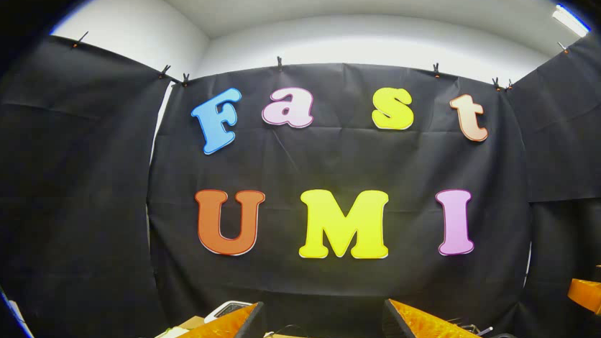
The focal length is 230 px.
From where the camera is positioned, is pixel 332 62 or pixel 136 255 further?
pixel 332 62

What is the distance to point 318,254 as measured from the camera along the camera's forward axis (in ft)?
2.54

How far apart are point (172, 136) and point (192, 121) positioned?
5.19 inches

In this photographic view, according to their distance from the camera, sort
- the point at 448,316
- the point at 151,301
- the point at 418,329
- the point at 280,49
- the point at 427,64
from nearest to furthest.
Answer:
the point at 418,329 → the point at 448,316 → the point at 151,301 → the point at 427,64 → the point at 280,49

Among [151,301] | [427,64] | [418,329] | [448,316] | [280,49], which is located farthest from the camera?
[280,49]

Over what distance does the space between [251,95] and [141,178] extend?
25.85 inches

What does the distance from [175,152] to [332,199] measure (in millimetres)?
775

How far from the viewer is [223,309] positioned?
0.60 metres

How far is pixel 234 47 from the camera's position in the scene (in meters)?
1.41

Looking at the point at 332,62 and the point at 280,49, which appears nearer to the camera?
the point at 332,62

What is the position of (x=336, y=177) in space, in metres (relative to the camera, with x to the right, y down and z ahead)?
(0.134, 0.037, 0.847)

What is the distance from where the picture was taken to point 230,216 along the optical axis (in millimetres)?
865

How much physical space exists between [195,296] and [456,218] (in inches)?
45.90

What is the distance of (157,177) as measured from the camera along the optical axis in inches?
38.22

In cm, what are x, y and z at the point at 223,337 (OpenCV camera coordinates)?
(-4.2, 9.0, 8.0)

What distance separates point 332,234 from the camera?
79.1cm

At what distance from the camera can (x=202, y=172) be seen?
93.8 cm

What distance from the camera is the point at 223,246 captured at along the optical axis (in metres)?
0.83

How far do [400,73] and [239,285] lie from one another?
49.92 inches

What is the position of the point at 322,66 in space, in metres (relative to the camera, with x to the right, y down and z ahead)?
(0.087, -0.562, 1.003)

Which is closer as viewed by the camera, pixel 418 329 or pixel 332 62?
pixel 418 329

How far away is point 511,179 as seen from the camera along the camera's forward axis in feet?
2.34

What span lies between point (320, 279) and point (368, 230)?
273 millimetres
